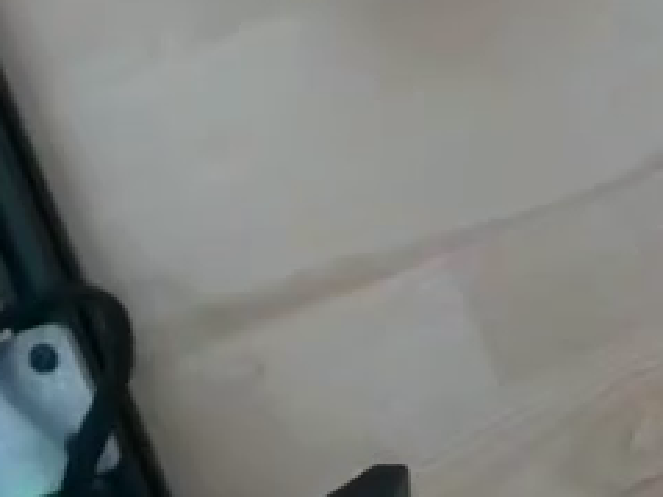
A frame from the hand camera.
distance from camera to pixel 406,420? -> 29.9 cm
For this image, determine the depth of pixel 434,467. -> 29.6 cm
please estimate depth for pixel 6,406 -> 30.7 cm
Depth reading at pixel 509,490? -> 29.0 cm
